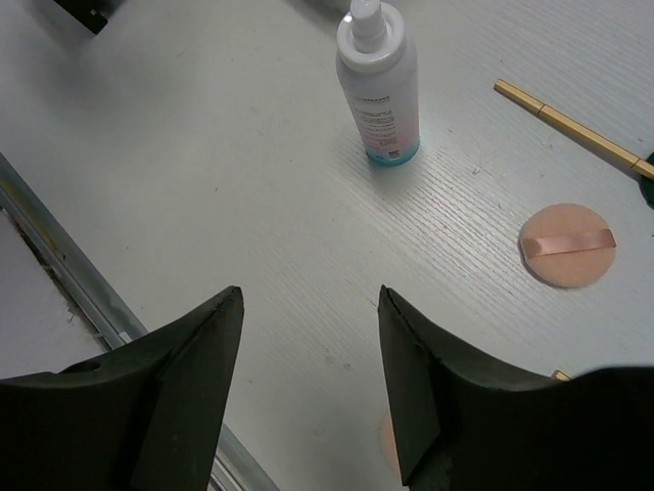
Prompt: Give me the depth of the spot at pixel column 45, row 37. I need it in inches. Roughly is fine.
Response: Around 17 in

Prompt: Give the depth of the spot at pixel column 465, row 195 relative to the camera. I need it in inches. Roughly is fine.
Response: Around 12 in

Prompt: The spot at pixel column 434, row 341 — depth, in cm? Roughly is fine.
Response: Around 9 cm

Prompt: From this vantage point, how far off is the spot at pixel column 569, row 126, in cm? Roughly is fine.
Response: Around 29 cm

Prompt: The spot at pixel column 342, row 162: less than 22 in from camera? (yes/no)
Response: Yes

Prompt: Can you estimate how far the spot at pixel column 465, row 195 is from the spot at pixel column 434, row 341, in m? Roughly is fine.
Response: Around 0.24 m

